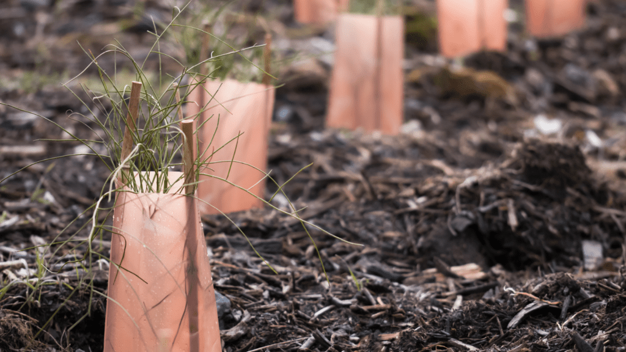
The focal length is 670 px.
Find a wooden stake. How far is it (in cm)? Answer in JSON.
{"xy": [131, 125], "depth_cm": 150.3}
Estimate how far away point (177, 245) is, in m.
1.451
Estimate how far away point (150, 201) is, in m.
1.456
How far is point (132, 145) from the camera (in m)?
1.514
